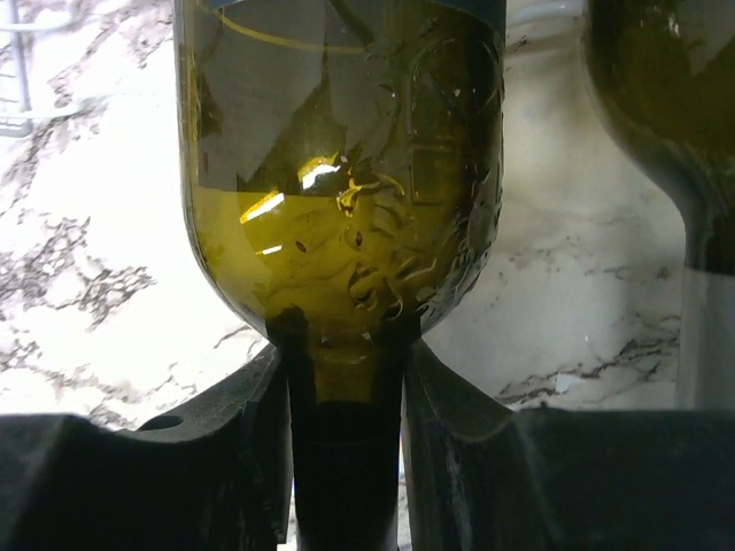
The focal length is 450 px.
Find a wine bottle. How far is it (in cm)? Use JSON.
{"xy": [340, 121], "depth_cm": 8.6}
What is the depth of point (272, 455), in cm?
9.7
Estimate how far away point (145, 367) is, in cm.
23.8
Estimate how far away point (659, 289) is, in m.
0.132
